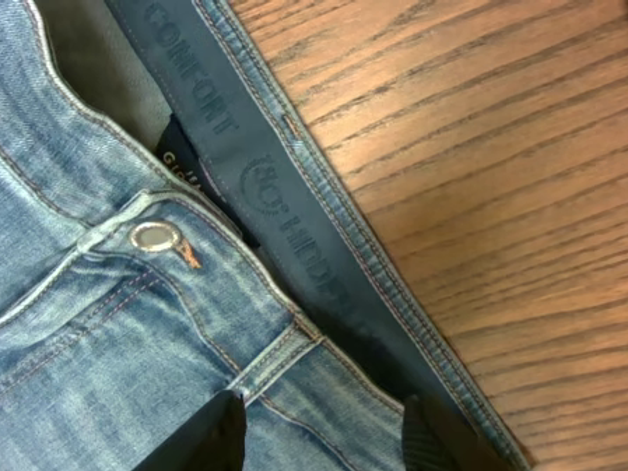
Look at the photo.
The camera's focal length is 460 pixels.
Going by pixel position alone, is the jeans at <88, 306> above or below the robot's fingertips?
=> The jeans at <88, 306> appears above the robot's fingertips in the frame.
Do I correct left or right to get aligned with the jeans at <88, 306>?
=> Easy: left.
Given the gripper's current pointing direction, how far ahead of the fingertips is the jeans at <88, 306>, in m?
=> 0.08 m or so.
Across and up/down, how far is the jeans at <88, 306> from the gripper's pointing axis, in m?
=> It's 0.09 m to the left and 0.02 m down.
